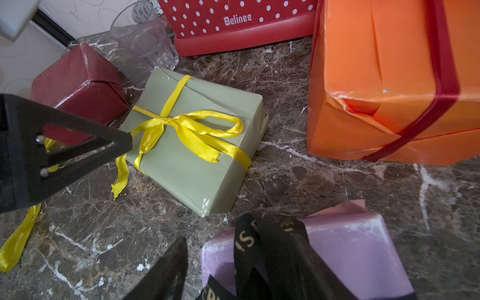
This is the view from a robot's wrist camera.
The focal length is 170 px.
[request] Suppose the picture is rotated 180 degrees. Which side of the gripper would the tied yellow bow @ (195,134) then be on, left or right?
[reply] Right
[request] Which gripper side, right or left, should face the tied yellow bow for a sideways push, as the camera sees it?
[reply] Left
